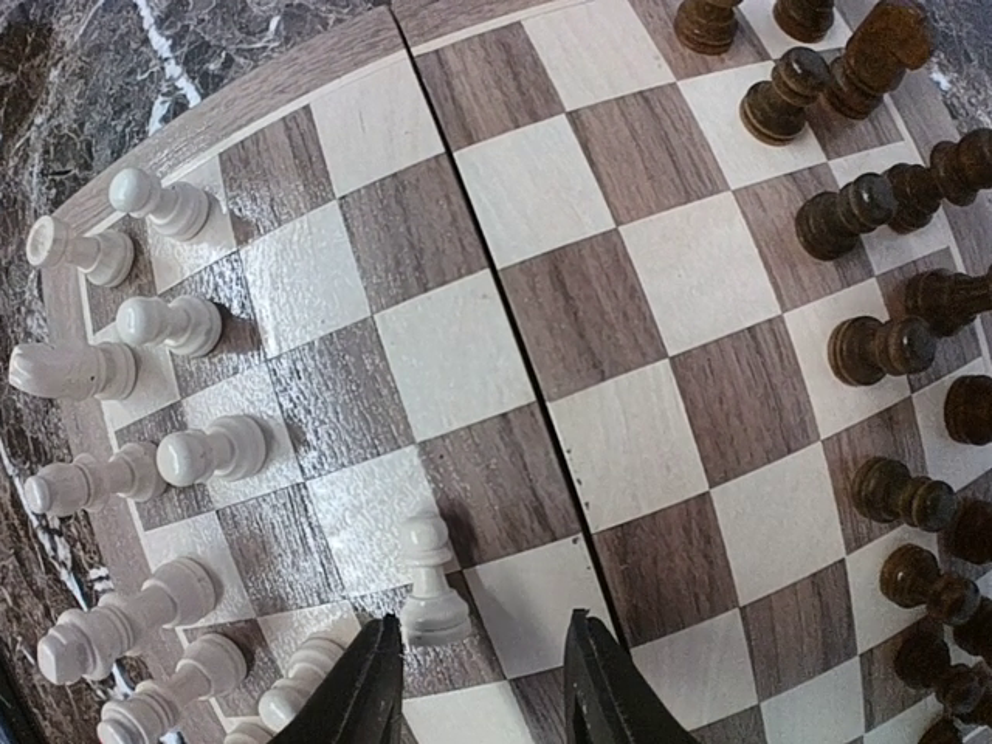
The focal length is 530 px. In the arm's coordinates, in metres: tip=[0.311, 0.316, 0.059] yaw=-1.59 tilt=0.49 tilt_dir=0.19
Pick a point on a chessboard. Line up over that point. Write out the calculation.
Chessboard: pixel (512, 278)
Going straight down, the gripper lands at: (493, 604)
Gap right in the image ≈ 0.005 m
Gap up in the image ≈ 0.073 m
Image right, in the arm's axes = (cos(yaw), sin(yaw)) = (cos(-1.59), sin(-1.59)) = (-0.019, -1.000)
Image up, in the arm's axes = (-sin(yaw), cos(yaw)) = (1.000, -0.019)
Move = gap right · image right + gap up · image up = 0.005 · (-0.019, -1.000) + 0.073 · (1.000, -0.019) = (0.073, -0.006) m
Goal = tip + move = (0.311, 0.316) + (0.073, -0.006) = (0.384, 0.310) m
Length of the move = √(0.073² + (-0.006)²) = 0.073 m
Lined up before the move (within 0.02 m)? 0.073 ≥ 0.02, so no
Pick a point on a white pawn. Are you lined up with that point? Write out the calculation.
White pawn: pixel (436, 613)
Going straight down, the gripper lands at: (493, 604)
Gap right in the image ≈ -0.011 m
Gap up in the image ≈ 0.002 m
Image right, in the arm's axes = (cos(yaw), sin(yaw)) = (cos(-1.59), sin(-1.59)) = (-0.019, -1.000)
Image up, in the arm's axes = (-sin(yaw), cos(yaw)) = (1.000, -0.019)
Move = gap right · image right + gap up · image up = -0.011 · (-0.019, -1.000) + 0.002 · (1.000, -0.019) = (0.002, 0.011) m
Goal = tip + move = (0.311, 0.316) + (0.002, 0.011) = (0.313, 0.327) m
Length of the move = √(0.002² + 0.011²) = 0.011 m
Lined up (within 0.02 m)? 0.011 < 0.02, so yes
